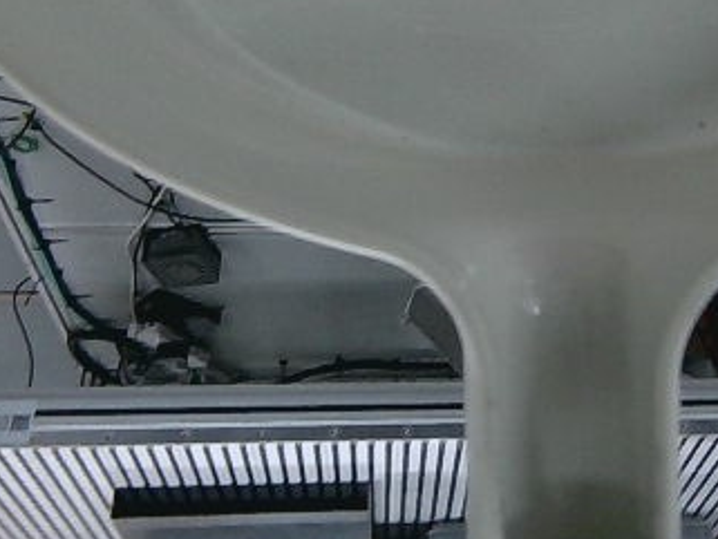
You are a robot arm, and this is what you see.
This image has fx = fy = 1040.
Looking at this photo, what's the depth of pixel (206, 499)?
=> Approx. 1.29 m.
Is pixel (421, 396) nearer to the camera than pixel (50, 57), or the other way round?
=> Pixel (50, 57).
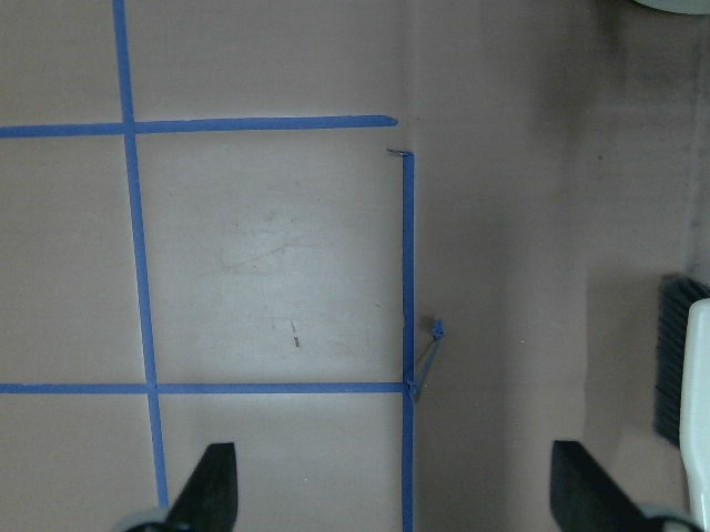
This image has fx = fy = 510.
Looking at this photo, what's the depth of pixel (337, 275)?
=> Approx. 0.46 m.
